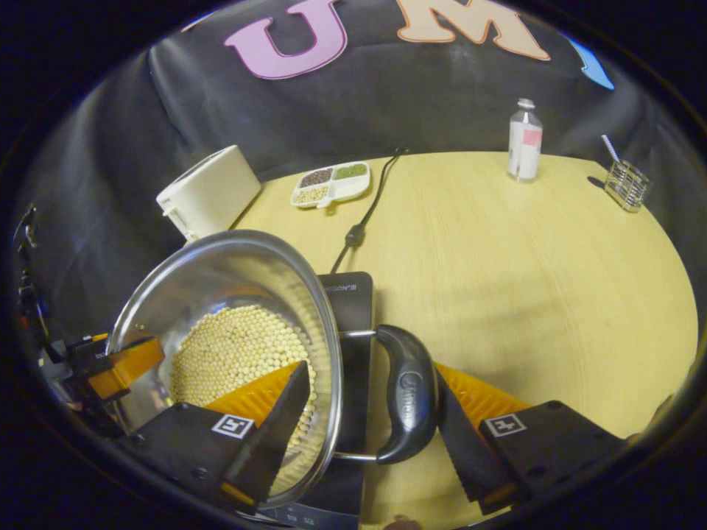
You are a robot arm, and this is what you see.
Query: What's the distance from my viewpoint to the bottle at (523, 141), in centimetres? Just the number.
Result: 27.1
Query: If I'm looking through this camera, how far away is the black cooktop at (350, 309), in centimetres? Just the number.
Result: 19.5
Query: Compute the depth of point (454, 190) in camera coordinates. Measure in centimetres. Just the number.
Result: 36.6
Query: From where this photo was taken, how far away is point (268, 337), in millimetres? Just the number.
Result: 203
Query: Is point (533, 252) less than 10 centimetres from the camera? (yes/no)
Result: No
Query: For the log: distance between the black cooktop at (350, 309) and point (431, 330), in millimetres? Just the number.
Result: 89
